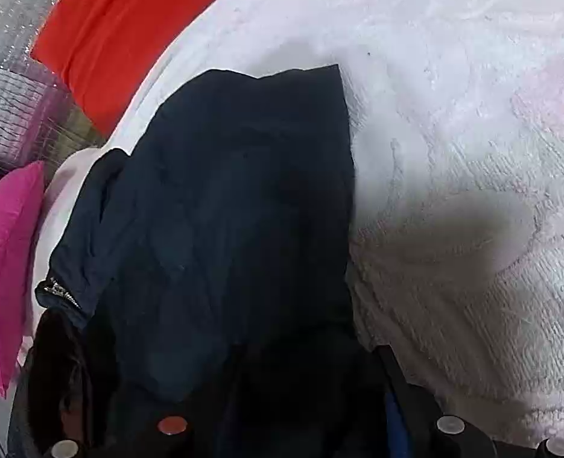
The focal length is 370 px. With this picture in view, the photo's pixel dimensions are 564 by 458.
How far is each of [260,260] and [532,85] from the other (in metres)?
0.118

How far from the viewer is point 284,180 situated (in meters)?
0.138

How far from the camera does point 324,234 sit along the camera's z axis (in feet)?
0.439

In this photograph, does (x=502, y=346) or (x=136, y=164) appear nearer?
(x=502, y=346)

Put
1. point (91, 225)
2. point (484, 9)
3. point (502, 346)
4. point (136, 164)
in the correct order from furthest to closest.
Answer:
point (91, 225) > point (136, 164) > point (484, 9) > point (502, 346)

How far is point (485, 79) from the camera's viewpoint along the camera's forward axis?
0.120 m

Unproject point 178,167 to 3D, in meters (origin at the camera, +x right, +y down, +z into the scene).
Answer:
(-0.053, -0.032, 0.184)

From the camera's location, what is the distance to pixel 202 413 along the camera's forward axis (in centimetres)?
8.2

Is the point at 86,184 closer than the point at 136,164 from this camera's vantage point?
No

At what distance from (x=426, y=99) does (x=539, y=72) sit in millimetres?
49

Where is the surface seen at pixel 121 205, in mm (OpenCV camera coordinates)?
(-112, -18, 242)

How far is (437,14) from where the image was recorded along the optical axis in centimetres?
14.8

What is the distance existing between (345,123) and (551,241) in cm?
9.9

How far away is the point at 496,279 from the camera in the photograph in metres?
0.103

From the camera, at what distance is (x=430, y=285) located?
11.9 centimetres

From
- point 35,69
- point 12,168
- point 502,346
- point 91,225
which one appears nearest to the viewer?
point 502,346

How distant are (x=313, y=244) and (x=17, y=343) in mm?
644

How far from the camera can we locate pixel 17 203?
1.503ft

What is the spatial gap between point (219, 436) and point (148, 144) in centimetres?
19.0

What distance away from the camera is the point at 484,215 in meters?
0.111

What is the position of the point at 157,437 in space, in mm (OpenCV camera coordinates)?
(-28, 45, 69)

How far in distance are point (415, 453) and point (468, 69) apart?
0.454 feet

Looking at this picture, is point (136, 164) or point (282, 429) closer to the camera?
point (282, 429)
